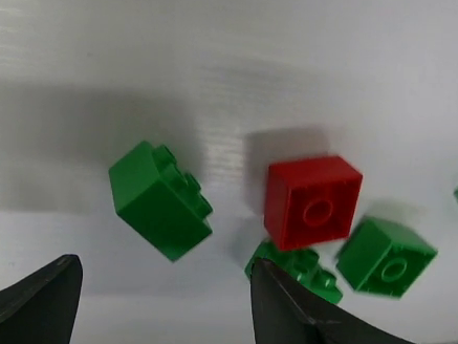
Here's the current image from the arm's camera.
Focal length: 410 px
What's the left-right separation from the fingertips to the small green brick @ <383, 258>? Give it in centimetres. 10.2 centimetres to the right
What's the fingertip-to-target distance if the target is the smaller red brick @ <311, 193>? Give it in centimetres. 6.7 centimetres
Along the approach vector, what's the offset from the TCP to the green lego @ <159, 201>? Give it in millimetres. 9 millimetres
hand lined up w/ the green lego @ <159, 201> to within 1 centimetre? No
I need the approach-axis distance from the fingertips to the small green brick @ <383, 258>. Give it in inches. 1.0 inches
